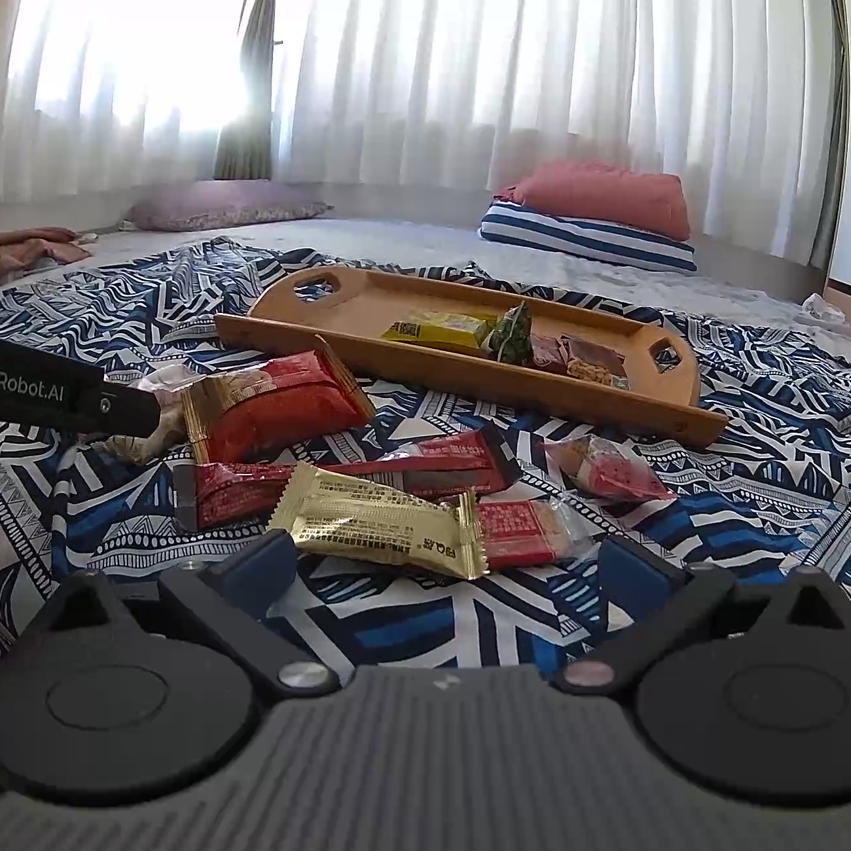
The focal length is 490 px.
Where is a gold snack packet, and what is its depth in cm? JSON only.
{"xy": [332, 512], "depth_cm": 16.6}
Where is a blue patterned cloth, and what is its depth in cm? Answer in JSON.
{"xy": [798, 483], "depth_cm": 24.7}
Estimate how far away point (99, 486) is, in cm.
17.9
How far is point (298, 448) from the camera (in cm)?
23.6
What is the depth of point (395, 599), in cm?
15.3
